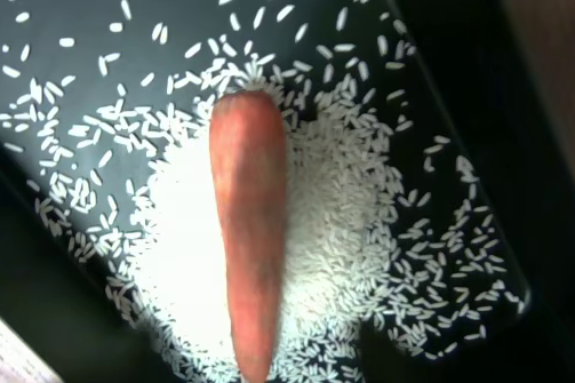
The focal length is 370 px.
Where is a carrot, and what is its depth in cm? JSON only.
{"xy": [247, 132], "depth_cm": 13.1}
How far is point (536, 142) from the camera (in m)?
0.151
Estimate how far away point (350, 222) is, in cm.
16.2
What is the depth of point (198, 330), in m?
0.178
